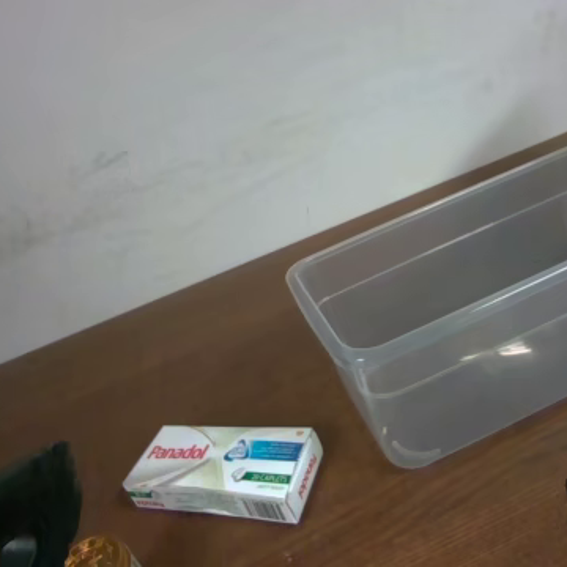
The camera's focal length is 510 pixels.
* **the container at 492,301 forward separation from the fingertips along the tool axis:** 0.154 meters
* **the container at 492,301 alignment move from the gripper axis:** 0.080 meters to the right, then 0.047 meters down
